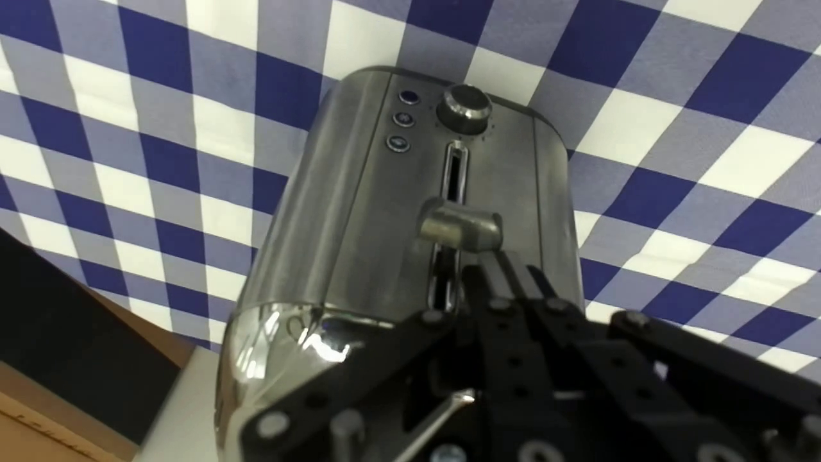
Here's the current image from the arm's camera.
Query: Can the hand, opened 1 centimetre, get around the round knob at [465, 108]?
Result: No
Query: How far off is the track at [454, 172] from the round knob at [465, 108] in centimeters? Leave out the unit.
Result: 3.4
